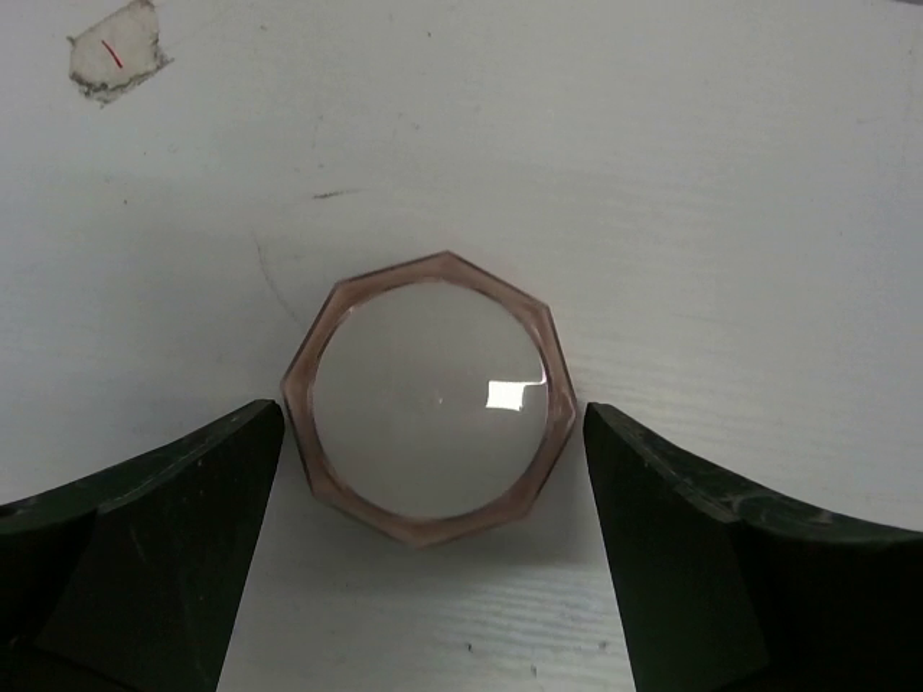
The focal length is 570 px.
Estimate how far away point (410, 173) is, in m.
0.156
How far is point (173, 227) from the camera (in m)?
0.153
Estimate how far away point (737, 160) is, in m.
0.160
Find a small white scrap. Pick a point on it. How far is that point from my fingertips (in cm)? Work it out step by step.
Where the fingertips would meet: at (430, 415), depth: about 14.9 cm
Small white scrap: at (117, 54), depth: about 15.4 cm
Ahead = object depth - fingertip depth = 15.4 - 14.9 = 0.5 cm
Right of the fingertips: about -8.6 cm
Down from the fingertips: about -9.8 cm
Total distance = sqrt(ahead^2 + right^2 + down^2) = sqrt(0.5^2 + (-8.6)^2 + (-9.8)^2) = 13.0 cm
